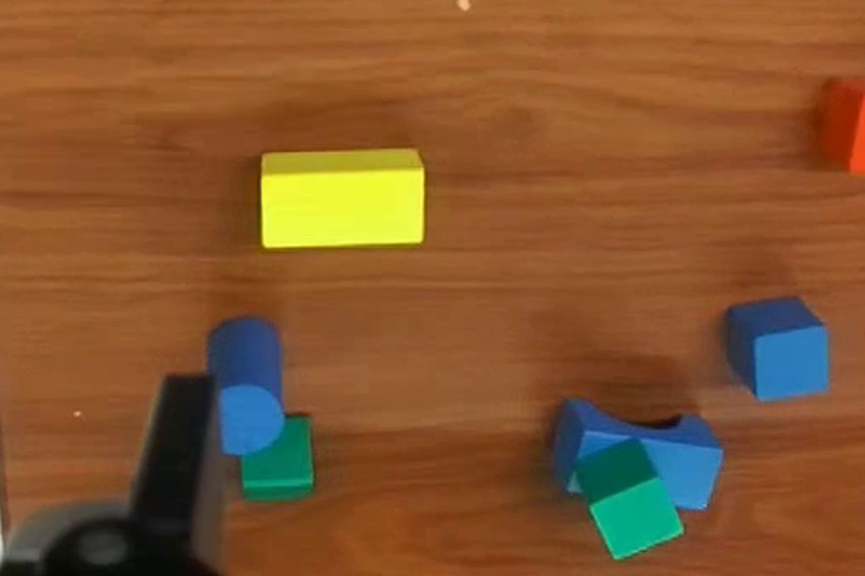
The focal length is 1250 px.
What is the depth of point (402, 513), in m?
0.557
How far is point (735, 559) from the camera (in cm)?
57.2
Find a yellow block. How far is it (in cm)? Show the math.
Location: (342, 195)
Edges: (260, 201), (422, 196)
Apparent size = √((422 - 260)² + (201 - 196)²) = 162 px
True size ≈ 6.1 cm
Depth = focal length × true size / apparent size = 1250 × 6.1 / 162 = 47.1 cm
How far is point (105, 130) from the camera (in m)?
0.486
